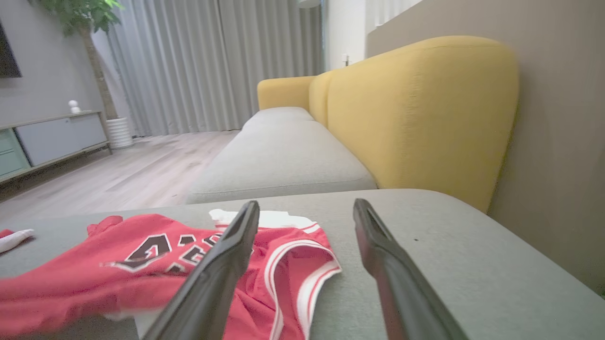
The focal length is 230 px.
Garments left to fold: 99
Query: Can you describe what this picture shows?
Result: A gripper's two dark fingers reach over a red and white jersey-like garment on a grey cushioned surface, with a yellow-backed sofa, grey curtains and a potted tree in the room behind.
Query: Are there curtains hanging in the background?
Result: Yes, long grey curtains hang at the back of the room.
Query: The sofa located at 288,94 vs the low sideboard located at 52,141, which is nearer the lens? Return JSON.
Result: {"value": "low sideboard"}
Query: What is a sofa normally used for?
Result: It is normally used for sitting or lounging on.
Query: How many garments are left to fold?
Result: 99 garments
